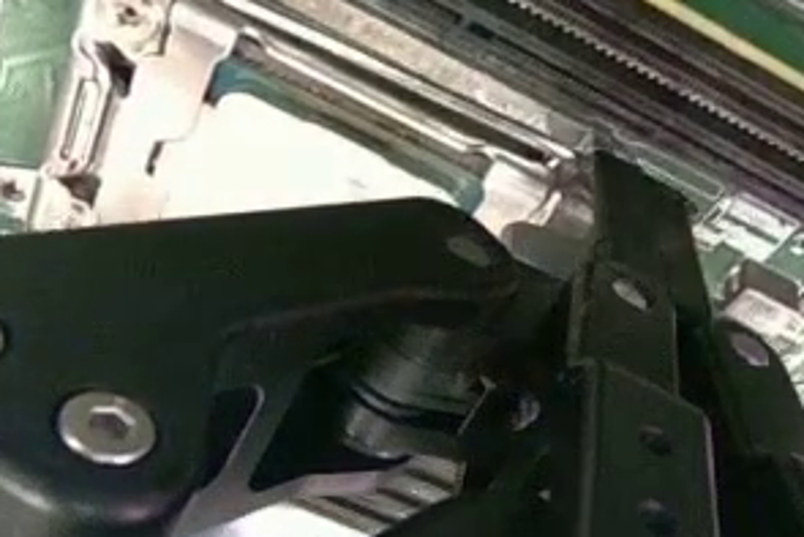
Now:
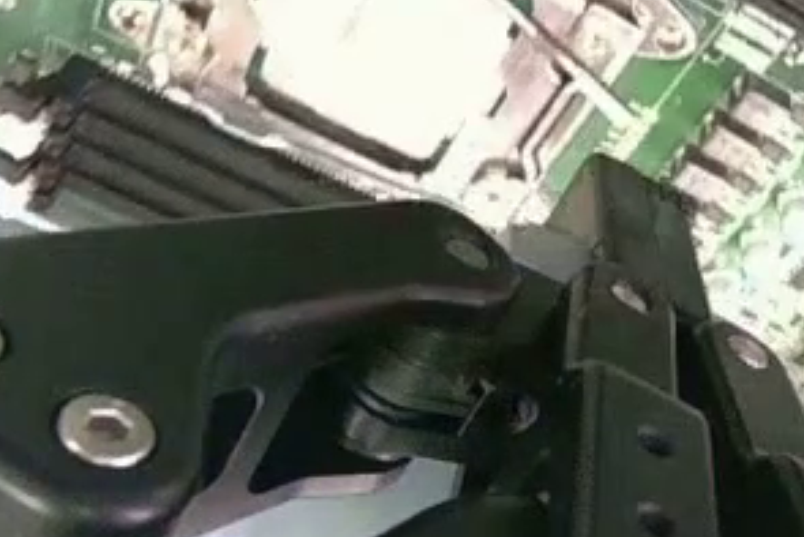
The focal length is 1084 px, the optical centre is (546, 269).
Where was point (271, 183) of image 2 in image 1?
hidden
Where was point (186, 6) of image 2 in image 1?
[69, 182]
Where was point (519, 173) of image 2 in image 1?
hidden
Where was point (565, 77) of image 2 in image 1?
hidden
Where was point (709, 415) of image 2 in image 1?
on the gripper
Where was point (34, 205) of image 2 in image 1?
out of view
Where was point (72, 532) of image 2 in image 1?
on the gripper
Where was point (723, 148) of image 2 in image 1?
hidden
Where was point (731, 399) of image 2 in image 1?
on the gripper
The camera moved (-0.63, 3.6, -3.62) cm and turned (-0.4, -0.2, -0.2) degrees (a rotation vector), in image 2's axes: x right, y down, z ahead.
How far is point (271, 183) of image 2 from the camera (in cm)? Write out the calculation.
In image 1: hidden, so can't triangulate
Estimated depth ≈ 24.7 cm
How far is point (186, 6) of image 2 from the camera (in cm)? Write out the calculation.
In image 1: (69, 182)
Lens distortion: small
Without the rotation = (69, 182) rotated by (0.4, 0.2, 0.2) degrees = (74, 173)
Parallax in y = 173 - 6 = 167 px
Pixels from centre = 173 - 269 = -96 px
Depth = (focal length × move down - pixels from centre × move ahead) / parallax = (1084 × 3.6 - (-96) × (-3.62)) / 167 = (3902.4 - 347.52) / 167 = 3554.88 / 167 = 21.3 cm
